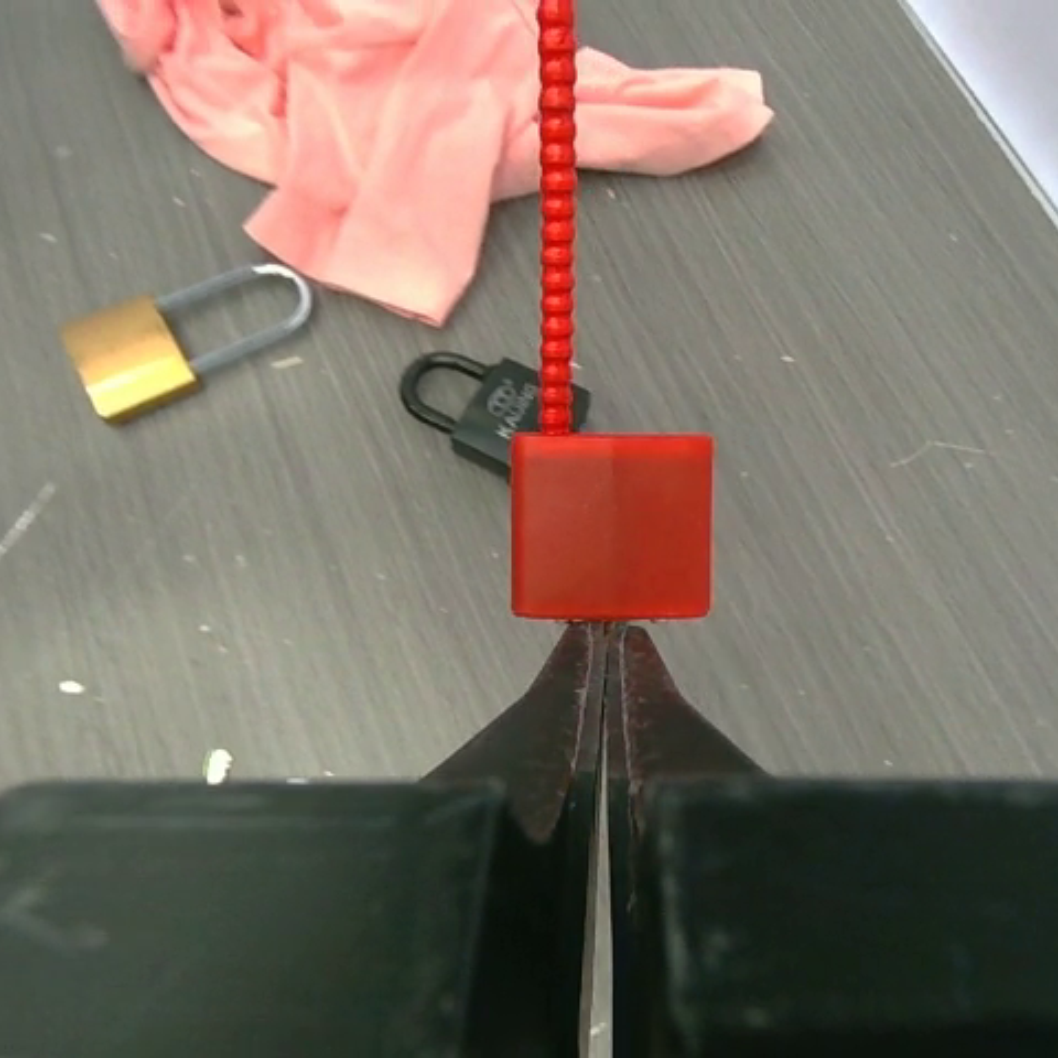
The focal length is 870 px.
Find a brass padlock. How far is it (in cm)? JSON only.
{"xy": [133, 364], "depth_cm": 40.3}
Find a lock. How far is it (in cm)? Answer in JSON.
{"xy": [501, 413], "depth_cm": 40.7}
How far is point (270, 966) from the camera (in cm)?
3.0
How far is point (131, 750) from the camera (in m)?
0.357
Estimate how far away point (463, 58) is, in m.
0.444
